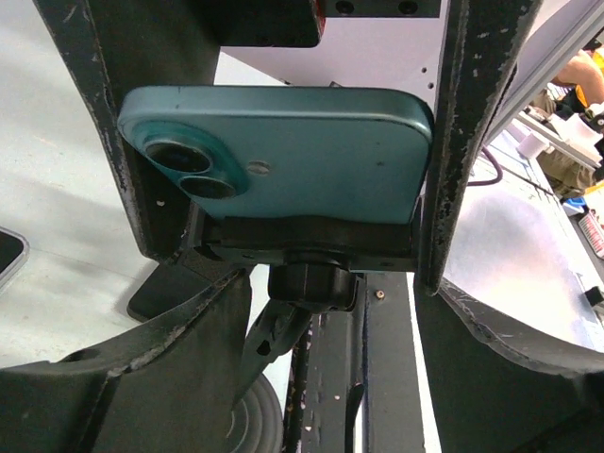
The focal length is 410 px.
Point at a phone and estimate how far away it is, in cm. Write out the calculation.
Location: (272, 151)
Opposite edges: (136, 148), (427, 157)
Size in the image = sqrt((427 - 136)^2 + (157 - 148)^2) = 291 px
Actual size ≈ 6.5 cm
Distance = focal length * actual size / size in the image = 410 * 6.5 / 291 = 9.2 cm
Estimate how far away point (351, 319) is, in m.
0.405
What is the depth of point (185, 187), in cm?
10.6
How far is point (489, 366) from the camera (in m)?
0.074
